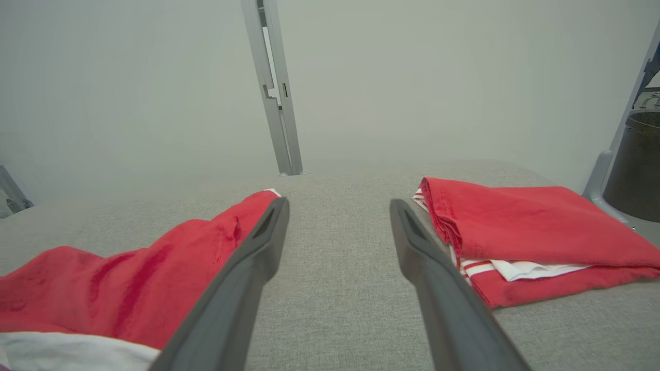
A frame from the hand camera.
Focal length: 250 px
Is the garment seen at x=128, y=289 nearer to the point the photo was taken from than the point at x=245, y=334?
no
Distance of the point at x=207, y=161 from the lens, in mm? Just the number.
798
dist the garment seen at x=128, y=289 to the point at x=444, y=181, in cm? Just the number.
34.9
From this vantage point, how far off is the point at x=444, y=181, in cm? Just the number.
32.6
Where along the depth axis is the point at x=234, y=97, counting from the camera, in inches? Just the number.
27.8
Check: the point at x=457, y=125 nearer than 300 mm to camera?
no
